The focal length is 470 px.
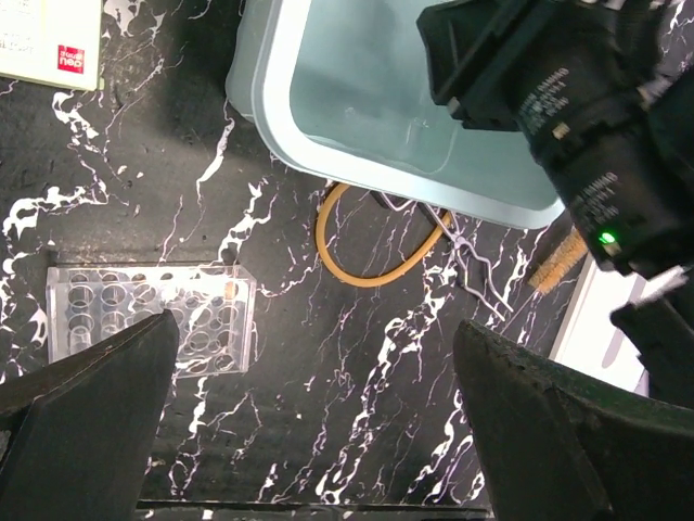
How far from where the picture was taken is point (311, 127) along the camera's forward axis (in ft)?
1.156

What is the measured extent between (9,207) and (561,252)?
51.9 cm

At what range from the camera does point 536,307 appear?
1.861 ft

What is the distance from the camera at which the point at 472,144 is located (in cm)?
37.6

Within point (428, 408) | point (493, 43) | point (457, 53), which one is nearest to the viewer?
point (493, 43)

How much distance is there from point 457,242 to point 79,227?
0.331m

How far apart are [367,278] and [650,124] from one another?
0.873 ft

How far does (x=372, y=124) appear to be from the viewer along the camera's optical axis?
0.377 meters

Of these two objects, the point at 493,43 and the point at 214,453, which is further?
the point at 214,453

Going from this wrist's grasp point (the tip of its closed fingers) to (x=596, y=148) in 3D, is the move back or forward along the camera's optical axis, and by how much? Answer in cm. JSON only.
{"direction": "forward", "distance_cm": 6.1}

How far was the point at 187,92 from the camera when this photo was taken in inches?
11.96

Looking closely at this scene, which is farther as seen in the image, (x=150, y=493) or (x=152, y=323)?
(x=150, y=493)

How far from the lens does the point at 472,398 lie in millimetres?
131

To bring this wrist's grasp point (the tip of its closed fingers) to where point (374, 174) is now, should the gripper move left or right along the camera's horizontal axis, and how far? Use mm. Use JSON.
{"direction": "right", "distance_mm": 24}

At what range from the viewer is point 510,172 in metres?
0.338

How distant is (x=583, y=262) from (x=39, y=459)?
619 millimetres

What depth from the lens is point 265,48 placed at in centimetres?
18.7

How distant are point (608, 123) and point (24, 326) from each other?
0.352m

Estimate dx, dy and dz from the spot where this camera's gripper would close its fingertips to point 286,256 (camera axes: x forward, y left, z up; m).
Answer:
(0.230, 0.038, 0.022)

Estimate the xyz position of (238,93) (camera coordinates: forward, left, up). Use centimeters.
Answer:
(30.0, 7.1, 10.8)

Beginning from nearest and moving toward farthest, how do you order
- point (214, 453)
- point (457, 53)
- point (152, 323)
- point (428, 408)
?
1. point (152, 323)
2. point (457, 53)
3. point (214, 453)
4. point (428, 408)

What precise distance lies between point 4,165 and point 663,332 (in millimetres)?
348

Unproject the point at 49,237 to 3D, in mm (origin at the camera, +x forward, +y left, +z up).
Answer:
(288, 191, 15)

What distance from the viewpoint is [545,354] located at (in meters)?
0.608

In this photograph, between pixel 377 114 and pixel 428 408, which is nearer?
pixel 377 114

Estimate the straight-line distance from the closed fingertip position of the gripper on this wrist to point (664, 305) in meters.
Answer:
0.142

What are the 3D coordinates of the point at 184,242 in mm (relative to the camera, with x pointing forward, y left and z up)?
(333, 118, 13)
